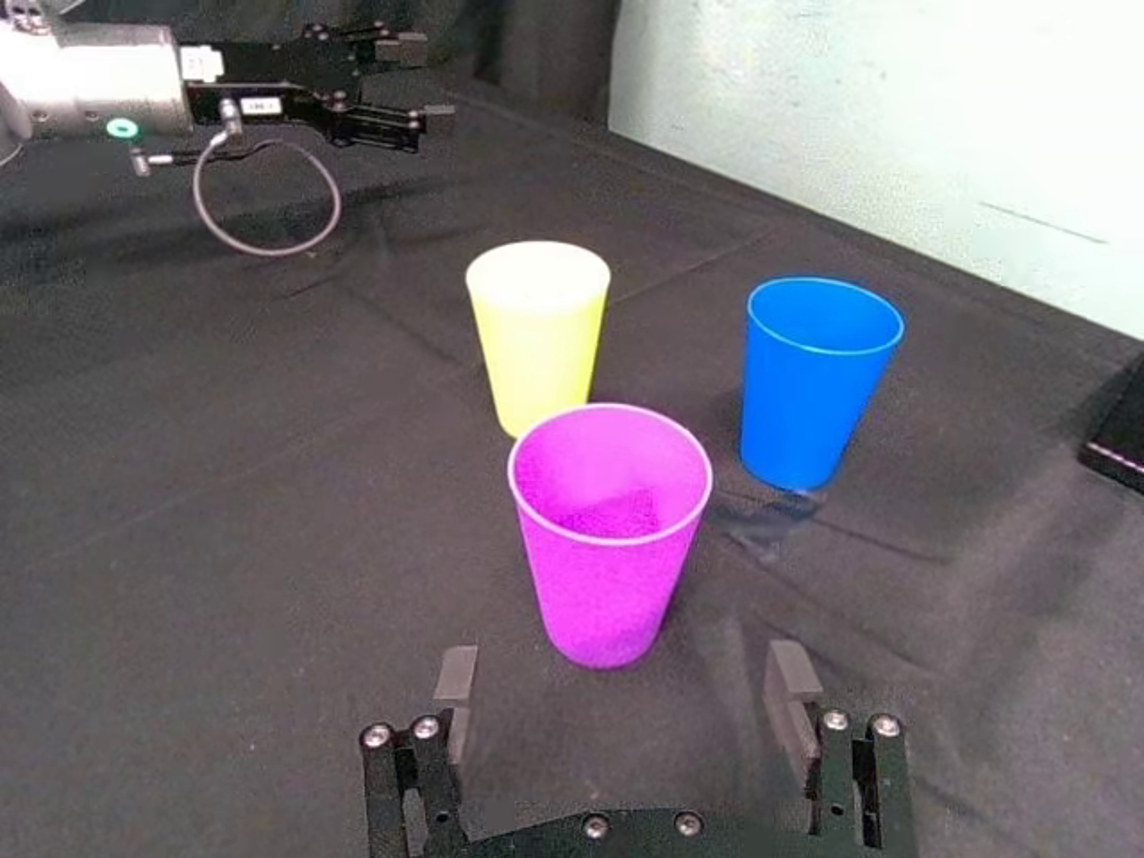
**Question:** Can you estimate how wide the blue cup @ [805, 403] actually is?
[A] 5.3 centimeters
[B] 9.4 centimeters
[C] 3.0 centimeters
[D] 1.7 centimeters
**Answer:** A

